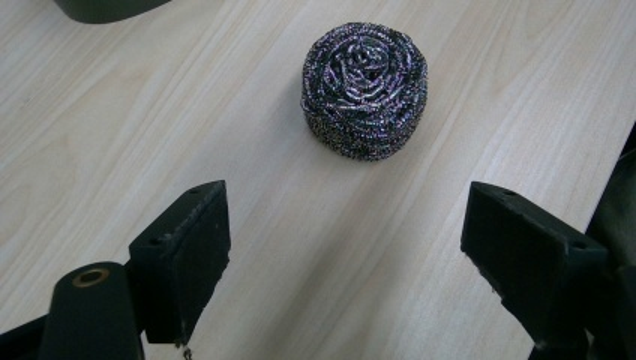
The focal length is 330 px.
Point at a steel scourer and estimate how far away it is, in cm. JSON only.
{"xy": [363, 89], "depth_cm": 13.4}
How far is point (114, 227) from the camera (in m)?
0.16
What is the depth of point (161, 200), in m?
0.17
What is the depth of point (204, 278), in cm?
8.0
